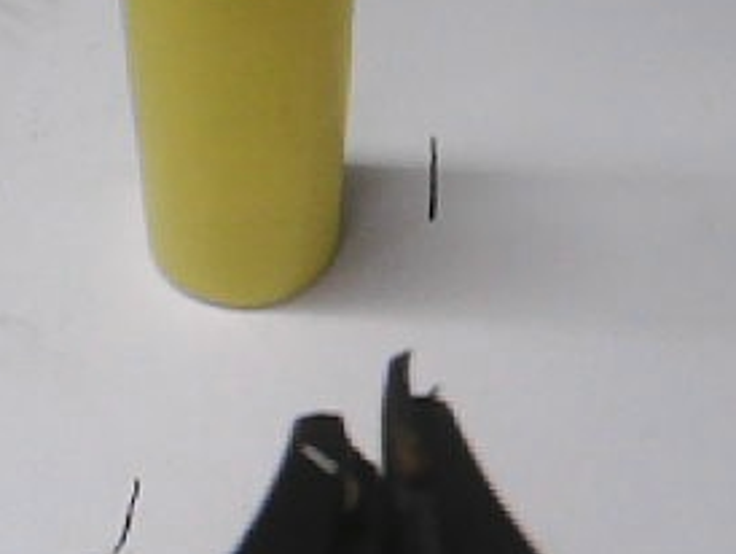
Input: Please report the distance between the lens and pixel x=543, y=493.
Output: 0.390 m
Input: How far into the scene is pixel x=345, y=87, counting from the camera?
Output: 0.361 m
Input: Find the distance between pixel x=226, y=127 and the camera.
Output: 0.345 m
